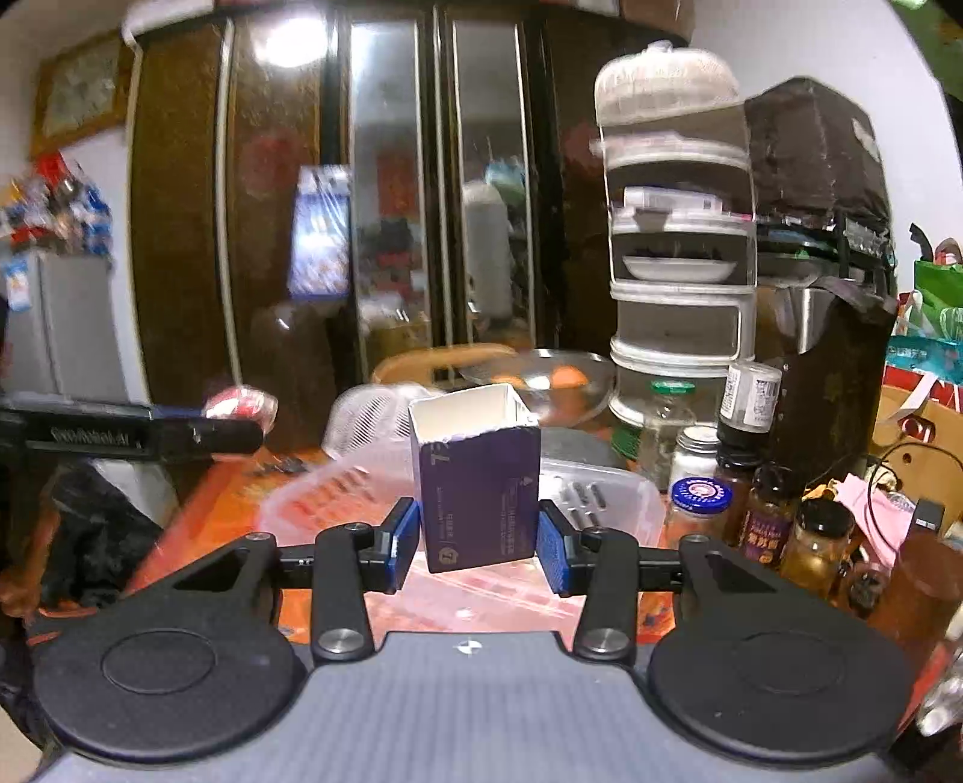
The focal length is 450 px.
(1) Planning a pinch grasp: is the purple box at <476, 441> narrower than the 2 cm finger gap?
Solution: No
